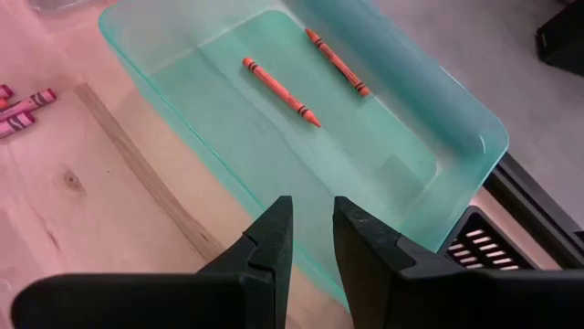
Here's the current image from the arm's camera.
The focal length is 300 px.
If the orange crayon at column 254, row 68 is the target, is a rightward correction in the camera view the wrong move?
yes

Suppose a hand presses on the camera-view right side of the orange crayon and shoves it sideways; will the orange crayon go toward the gripper or away from the gripper?
away from the gripper

Moving the teal tray at column 406, row 147 the least distance sideways to touch a side border, which border, right or left, would it touch?
right

